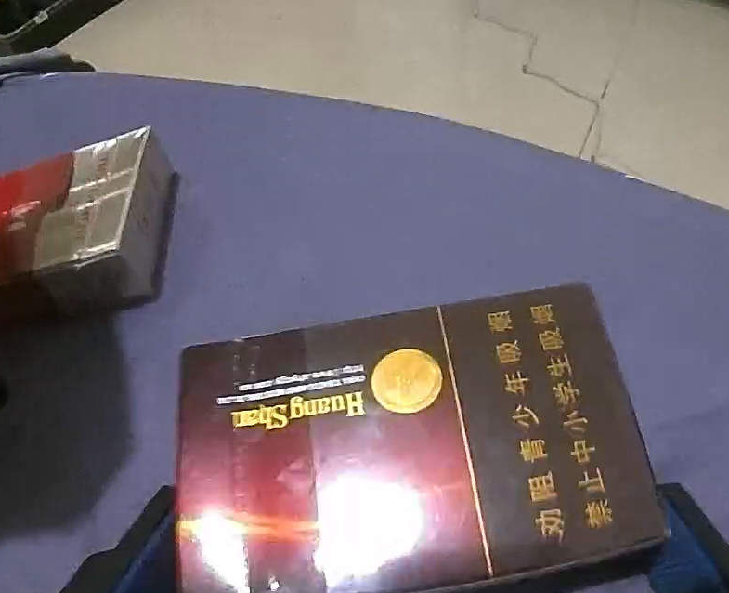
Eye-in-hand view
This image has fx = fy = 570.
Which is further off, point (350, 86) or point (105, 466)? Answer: point (350, 86)
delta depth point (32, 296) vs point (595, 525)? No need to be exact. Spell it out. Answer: seventy-four millimetres
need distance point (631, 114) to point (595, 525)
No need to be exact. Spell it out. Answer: one thousand fifty-three millimetres
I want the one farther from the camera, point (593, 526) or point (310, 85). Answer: point (310, 85)
